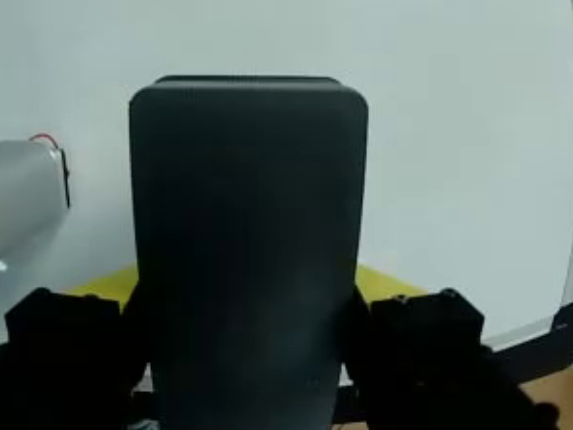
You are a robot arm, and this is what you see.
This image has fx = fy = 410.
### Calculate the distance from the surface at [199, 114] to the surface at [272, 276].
3.8 cm

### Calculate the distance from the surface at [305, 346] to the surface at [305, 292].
1.6 cm

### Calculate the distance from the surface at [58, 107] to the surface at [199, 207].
17.4 cm

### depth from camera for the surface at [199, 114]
7.6 cm

